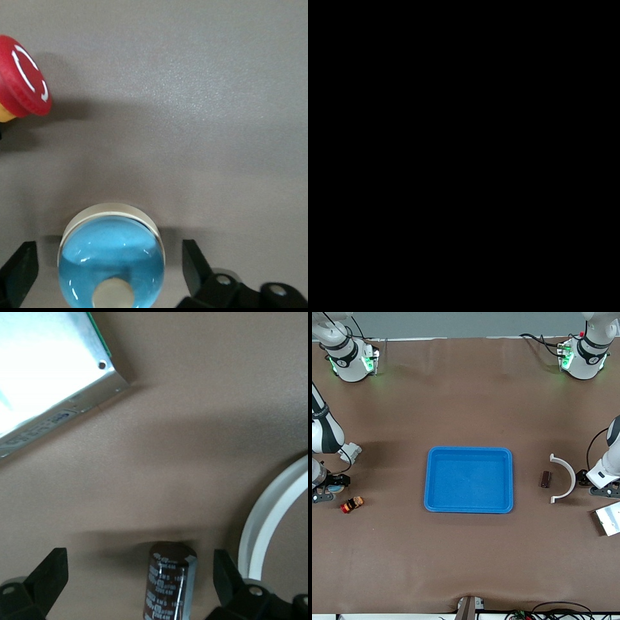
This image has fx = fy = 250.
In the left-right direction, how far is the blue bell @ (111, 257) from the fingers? right 0.3 cm
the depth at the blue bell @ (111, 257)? approx. 12.0 cm
